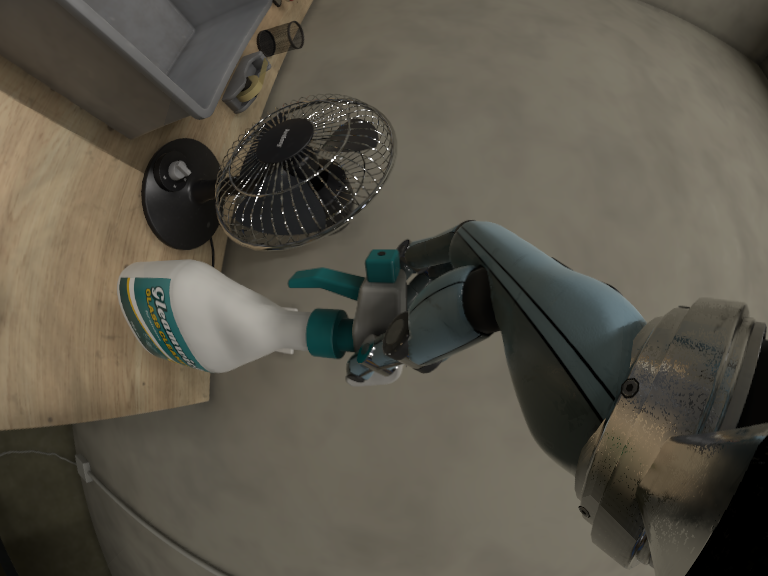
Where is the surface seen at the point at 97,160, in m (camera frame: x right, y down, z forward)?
(-0.409, -0.182, 0.272)

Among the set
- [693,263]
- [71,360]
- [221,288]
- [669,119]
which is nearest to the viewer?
[221,288]

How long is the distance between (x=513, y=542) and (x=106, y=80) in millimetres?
928

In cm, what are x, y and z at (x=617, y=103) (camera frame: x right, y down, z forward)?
(54.5, -43.0, 47.4)

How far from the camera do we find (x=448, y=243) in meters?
0.158

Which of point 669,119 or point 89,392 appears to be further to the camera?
point 669,119

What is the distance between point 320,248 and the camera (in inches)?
21.83

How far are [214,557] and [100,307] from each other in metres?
0.713

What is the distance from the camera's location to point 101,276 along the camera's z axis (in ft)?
1.021

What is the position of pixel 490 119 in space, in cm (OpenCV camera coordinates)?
(21.5, -34.0, 52.8)

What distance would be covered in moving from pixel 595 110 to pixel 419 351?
71.4cm

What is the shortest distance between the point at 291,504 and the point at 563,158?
2.845ft

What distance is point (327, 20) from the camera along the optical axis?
69.0 centimetres

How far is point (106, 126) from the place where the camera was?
0.887ft

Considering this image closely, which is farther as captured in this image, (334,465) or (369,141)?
(334,465)

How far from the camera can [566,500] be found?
389 mm

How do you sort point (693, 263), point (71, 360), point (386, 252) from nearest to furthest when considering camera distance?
point (386, 252) < point (71, 360) < point (693, 263)

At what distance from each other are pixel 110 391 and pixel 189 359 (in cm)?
29.2

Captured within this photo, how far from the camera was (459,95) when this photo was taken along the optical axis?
21.69 inches

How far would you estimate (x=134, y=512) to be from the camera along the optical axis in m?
0.564

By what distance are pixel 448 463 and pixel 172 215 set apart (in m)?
0.623

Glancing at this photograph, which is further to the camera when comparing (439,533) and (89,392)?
(439,533)

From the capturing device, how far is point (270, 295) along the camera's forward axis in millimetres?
561
